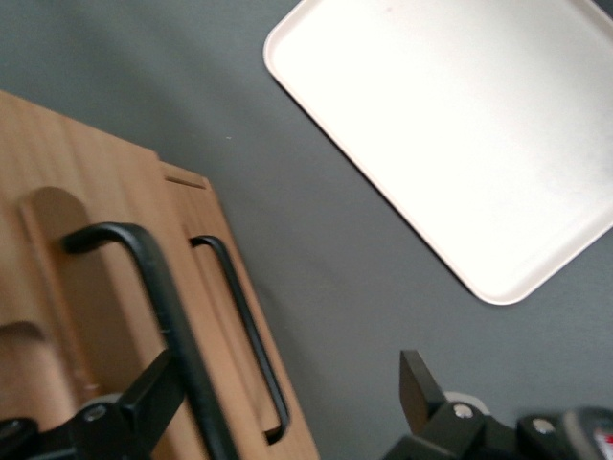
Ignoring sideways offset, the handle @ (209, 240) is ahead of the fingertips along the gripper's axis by 144 millimeters.
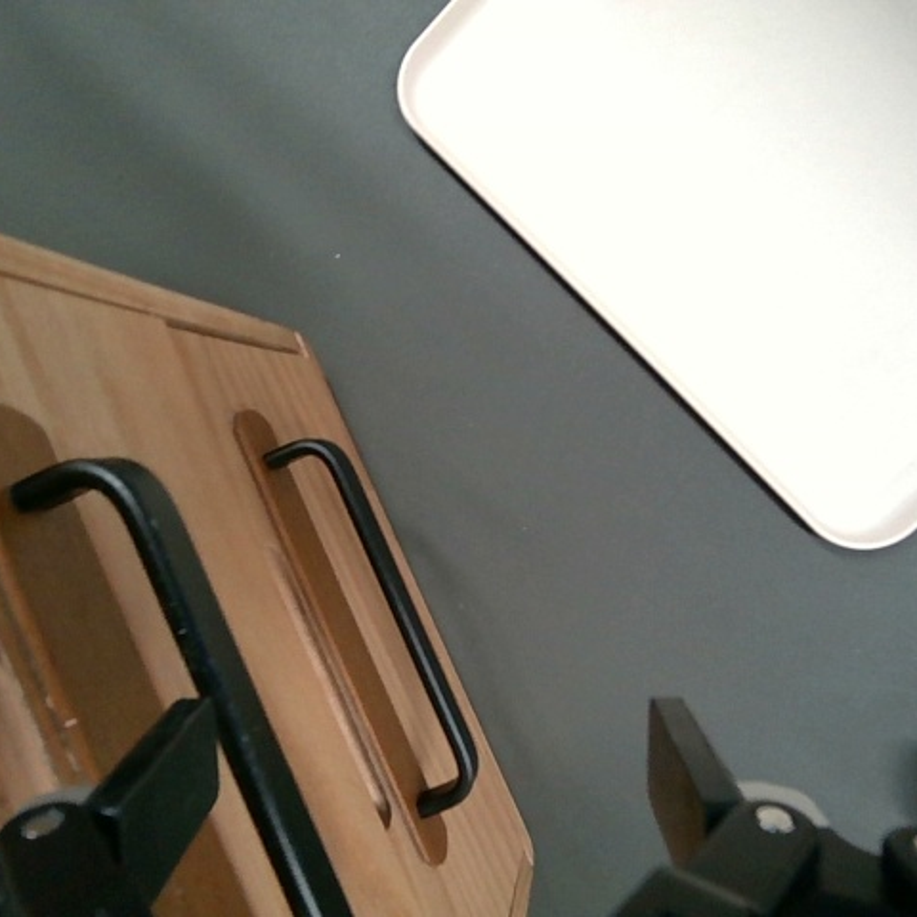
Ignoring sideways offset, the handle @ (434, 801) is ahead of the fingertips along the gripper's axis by 143 millimeters.
